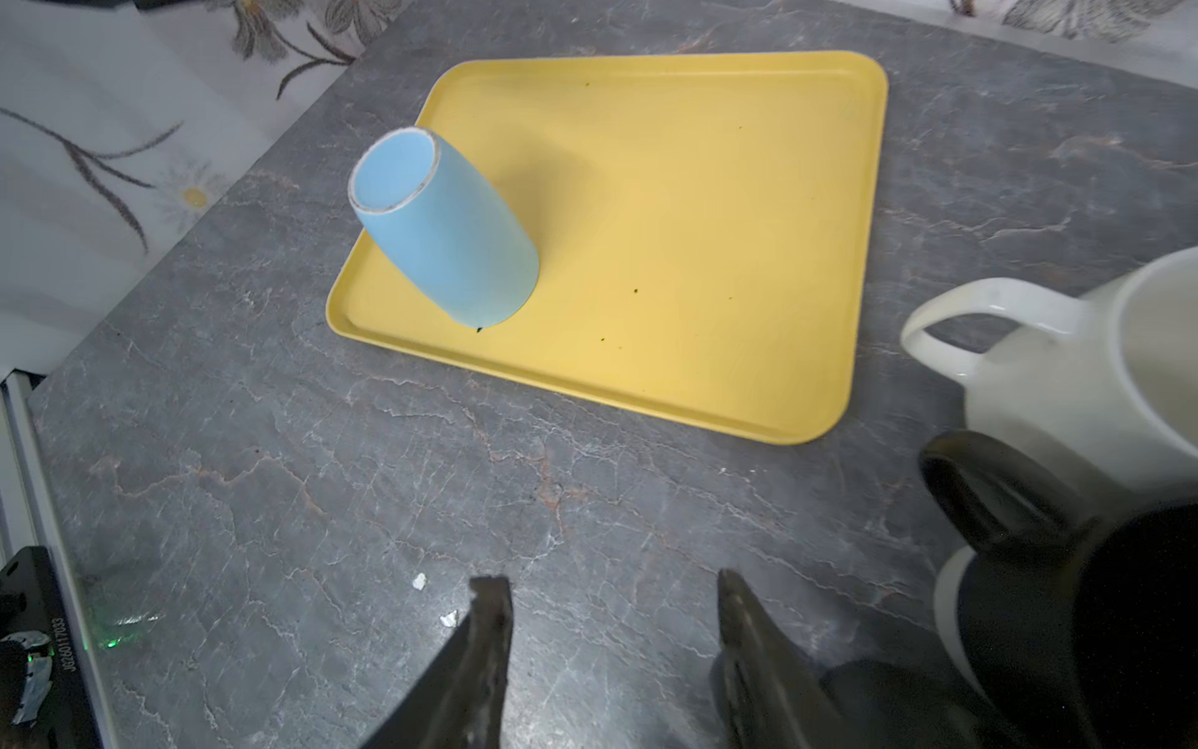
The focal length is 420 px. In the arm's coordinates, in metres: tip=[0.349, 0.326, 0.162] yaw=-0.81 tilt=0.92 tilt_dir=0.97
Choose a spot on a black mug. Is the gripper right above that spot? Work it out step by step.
Black mug: pixel (1071, 612)
Where the gripper would land: (682, 578)
Error right in the image ≈ 0.111 m
Error up in the image ≈ -0.005 m
Image right, in the arm's axes = (cos(yaw), sin(yaw)) = (cos(-0.81), sin(-0.81)) = (0.689, -0.724)
Image up, in the arm's axes = (-sin(yaw), cos(yaw)) = (0.724, 0.689)
Move = error right * image right + error up * image up = 0.111 * (0.689, -0.724) + (-0.005) * (0.724, 0.689) = (0.073, -0.084) m
New position = tip + move = (0.349, 0.326) + (0.073, -0.084) = (0.422, 0.242) m
Distance to move = sqrt(0.073^2 + (-0.084)^2) = 0.111 m
Lined up (within 0.02 m)? 0.111 >= 0.02, so no
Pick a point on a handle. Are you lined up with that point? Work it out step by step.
Handle: pixel (967, 461)
Where the gripper would land: (682, 578)
Error right in the image ≈ 0.110 m
Error up in the image ≈ 0.036 m
Image right, in the arm's axes = (cos(yaw), sin(yaw)) = (cos(-0.81), sin(-0.81)) = (0.689, -0.724)
Image up, in the arm's axes = (-sin(yaw), cos(yaw)) = (0.724, 0.689)
Move = error right * image right + error up * image up = 0.110 * (0.689, -0.724) + 0.036 * (0.724, 0.689) = (0.102, -0.055) m
New position = tip + move = (0.349, 0.326) + (0.102, -0.055) = (0.451, 0.271) m
Distance to move = sqrt(0.102^2 + (-0.055)^2) = 0.116 m
Lined up (within 0.02 m)? 0.116 >= 0.02, so no
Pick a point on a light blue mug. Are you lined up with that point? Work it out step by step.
Light blue mug: pixel (430, 209)
Where the gripper would land: (682, 578)
Error right in the image ≈ -0.111 m
Error up in the image ≈ 0.171 m
Image right, in the arm's axes = (cos(yaw), sin(yaw)) = (cos(-0.81), sin(-0.81)) = (0.689, -0.724)
Image up, in the arm's axes = (-sin(yaw), cos(yaw)) = (0.724, 0.689)
Move = error right * image right + error up * image up = -0.111 * (0.689, -0.724) + 0.171 * (0.724, 0.689) = (0.047, 0.198) m
New position = tip + move = (0.349, 0.326) + (0.047, 0.198) = (0.396, 0.524) m
Distance to move = sqrt(0.047^2 + 0.198^2) = 0.204 m
Lined up (within 0.02 m)? 0.204 >= 0.02, so no
